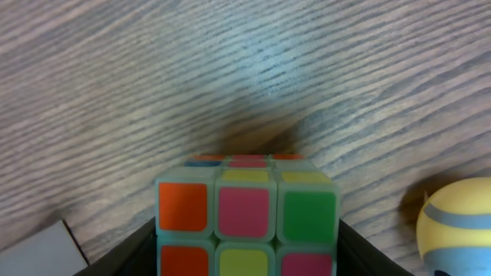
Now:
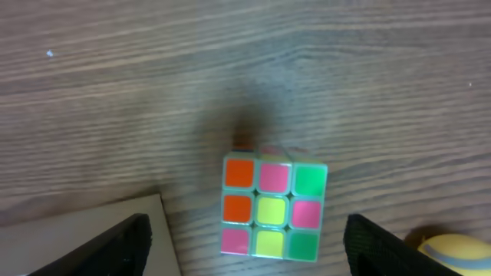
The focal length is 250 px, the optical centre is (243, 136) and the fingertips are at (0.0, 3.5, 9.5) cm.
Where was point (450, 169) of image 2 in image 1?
[438, 90]
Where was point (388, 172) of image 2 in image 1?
[351, 117]
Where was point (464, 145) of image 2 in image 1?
[448, 50]
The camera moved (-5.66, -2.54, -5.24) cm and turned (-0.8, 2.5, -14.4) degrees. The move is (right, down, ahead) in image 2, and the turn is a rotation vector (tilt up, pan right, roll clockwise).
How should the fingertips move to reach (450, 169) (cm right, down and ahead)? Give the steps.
Match in image 1: (438, 90)
Lens distortion: small
With the camera's turn undone = (438, 90) rotated by (0.8, -2.5, 14.4) degrees = (427, 135)
Parallax in y = 135 − 169 = -34 px
Pixels from centre = 135 − 136 = -1 px
Depth = (focal length × move down − pixels from centre × move ahead) ÷ parallax = (250 × (-2.54) − (-1) × (-5.24)) ÷ (-34) = (-635 − 5.24) ÷ (-34) = -640.24 ÷ (-34) = 18.8 cm
Right of the camera ≈ 15.8 cm
Down from the camera ≈ 2.5 cm
Offset = (right, down, depth) − fingertips = (15.8, 2.5, 18.8) − (0.0, 3.5, 9.5) = (15.8, -1.0, 9.3) cm
Between the fingers? no
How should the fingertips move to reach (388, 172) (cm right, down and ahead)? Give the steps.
Match in image 1: (351, 117)
Lens distortion: small
With the camera's turn undone = (351, 117) rotated by (0.8, -2.5, 14.4) degrees = (340, 140)
Parallax in x = 340 − 388 = -48 px
Pixels from centre = 340 − 243 = 97 px
Depth = (focal length × move right − pixels from centre × move ahead) ÷ parallax = (250 × (-5.66) − 97 × (-5.24)) ÷ (-48) = (-1415 − (-508.28)) ÷ (-48) = -906.72 ÷ (-48) = 18.9 cm
Right of the camera ≈ 11.1 cm
Down from the camera ≈ 2.8 cm
Offset = (right, down, depth) − fingertips = (11.1, 2.8, 18.9) − (0.0, 3.5, 9.5) = (11.1, -0.7, 9.4) cm
Between the fingers? no
